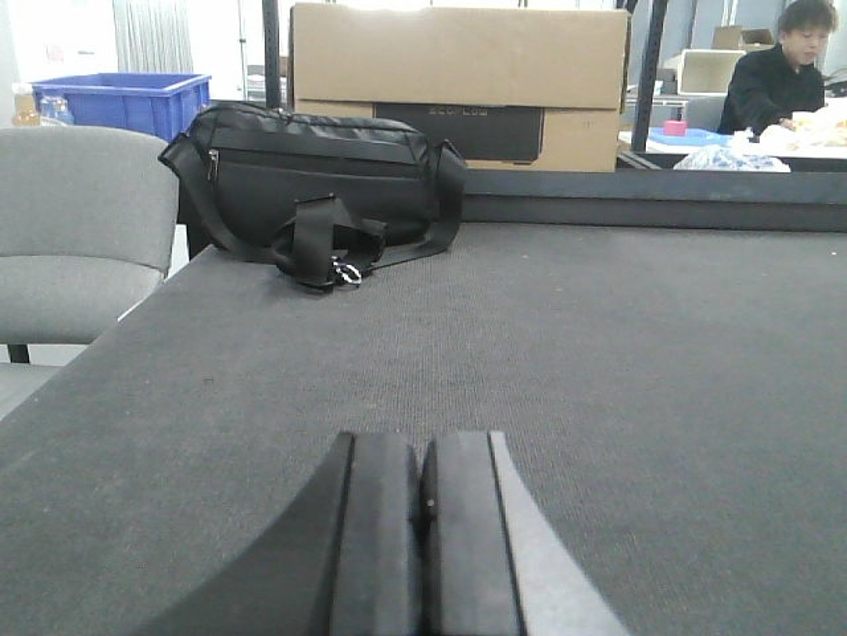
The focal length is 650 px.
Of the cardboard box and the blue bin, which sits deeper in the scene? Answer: The blue bin
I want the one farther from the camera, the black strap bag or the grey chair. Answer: The grey chair
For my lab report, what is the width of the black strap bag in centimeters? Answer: Roughly 32.7 cm
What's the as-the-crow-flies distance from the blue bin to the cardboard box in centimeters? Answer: Roughly 83.2 cm
